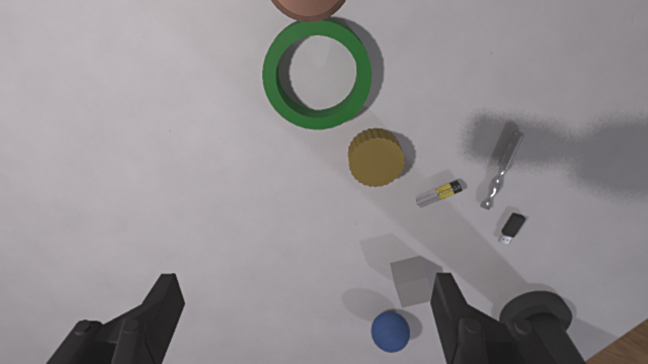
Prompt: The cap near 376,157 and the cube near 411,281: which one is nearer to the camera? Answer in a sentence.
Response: Of the two, the cap near 376,157 and the cube near 411,281, the one nearest the camera is the cap.

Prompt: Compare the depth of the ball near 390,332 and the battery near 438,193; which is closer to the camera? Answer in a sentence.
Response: In the comparison between the ball near 390,332 and the battery near 438,193, the closer to the camera is the battery.

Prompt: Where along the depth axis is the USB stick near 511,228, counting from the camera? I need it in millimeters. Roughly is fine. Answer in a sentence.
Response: From the viewpoint of this photo, the USB stick near 511,228 is 463 mm away.

